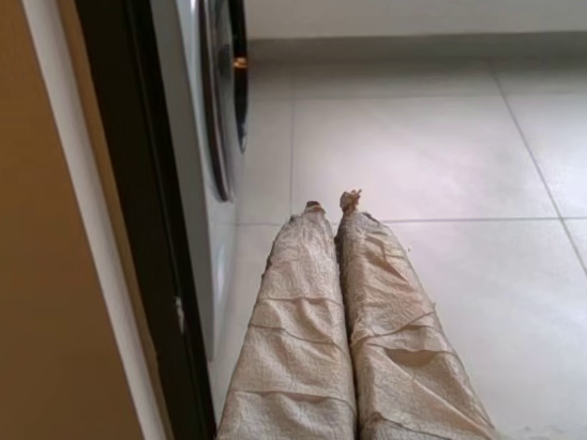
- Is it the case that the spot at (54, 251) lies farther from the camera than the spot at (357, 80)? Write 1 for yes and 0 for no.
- 0
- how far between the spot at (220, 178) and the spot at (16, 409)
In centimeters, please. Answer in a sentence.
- They're about 53 cm apart.
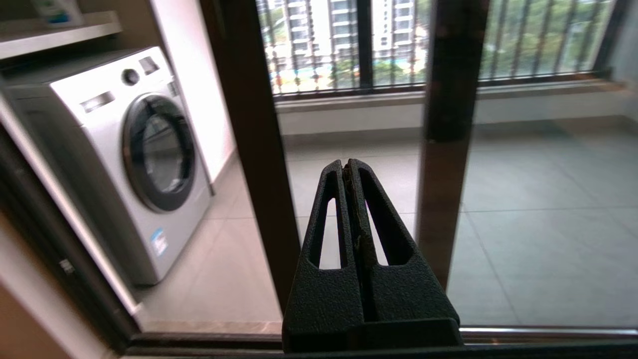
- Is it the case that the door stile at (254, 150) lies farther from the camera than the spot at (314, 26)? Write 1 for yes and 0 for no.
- 0
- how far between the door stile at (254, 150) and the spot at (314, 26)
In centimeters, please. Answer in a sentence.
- They're about 167 cm apart.
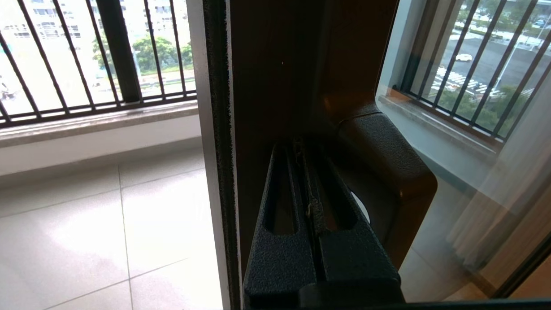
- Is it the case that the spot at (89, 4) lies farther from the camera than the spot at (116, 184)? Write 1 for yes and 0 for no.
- 0
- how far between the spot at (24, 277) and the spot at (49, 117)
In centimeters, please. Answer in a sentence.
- They're about 79 cm apart.
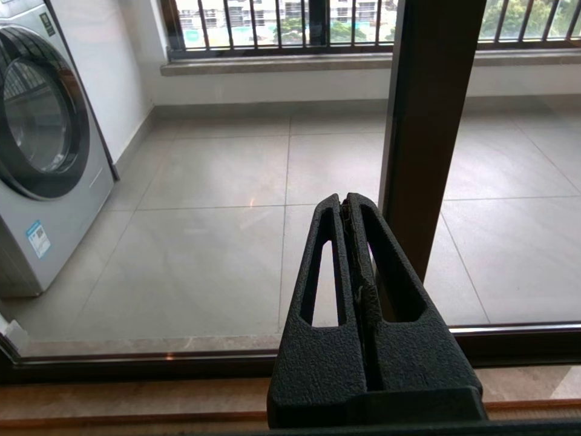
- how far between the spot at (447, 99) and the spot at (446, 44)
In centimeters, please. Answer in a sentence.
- They're about 6 cm apart.
